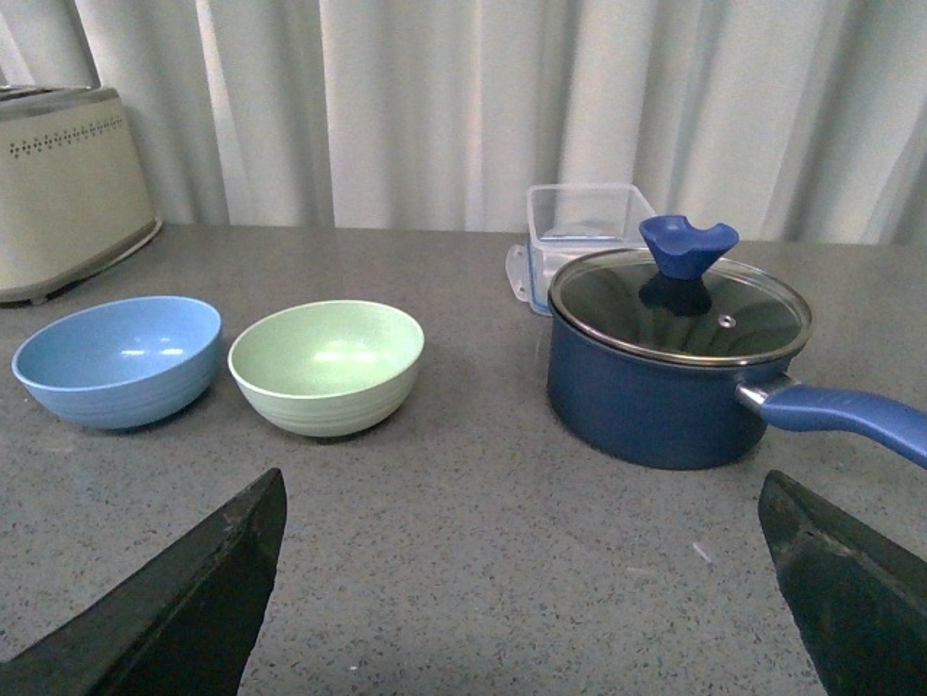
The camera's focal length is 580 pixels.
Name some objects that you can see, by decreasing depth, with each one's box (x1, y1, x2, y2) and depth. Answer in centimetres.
clear plastic container: [506, 183, 656, 315], 75.1 cm
beige toaster: [0, 87, 161, 303], 61.3 cm
blue bowl: [12, 296, 222, 429], 46.4 cm
green bowl: [227, 300, 424, 436], 46.2 cm
blue pot with lid: [548, 216, 927, 470], 41.1 cm

